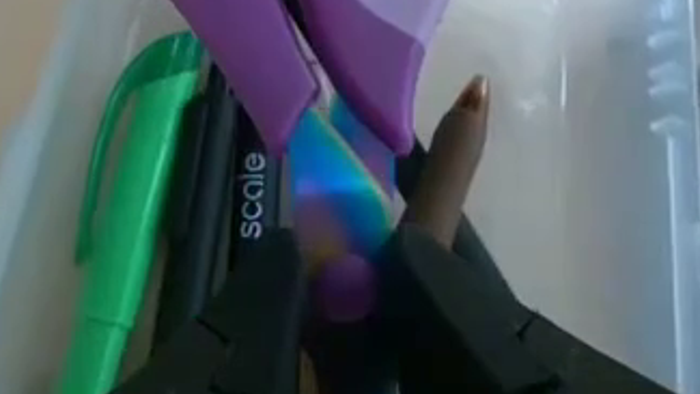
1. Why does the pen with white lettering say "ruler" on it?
It says "scale", not "ruler".
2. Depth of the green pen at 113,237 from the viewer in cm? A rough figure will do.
~13 centimetres
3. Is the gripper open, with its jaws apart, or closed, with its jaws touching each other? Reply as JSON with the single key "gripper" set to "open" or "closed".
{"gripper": "open"}
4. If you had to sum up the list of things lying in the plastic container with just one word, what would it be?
Stationery
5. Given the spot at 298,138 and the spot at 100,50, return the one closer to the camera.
the spot at 298,138
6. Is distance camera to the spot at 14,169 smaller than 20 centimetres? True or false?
true
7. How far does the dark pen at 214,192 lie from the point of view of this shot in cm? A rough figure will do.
~14 centimetres
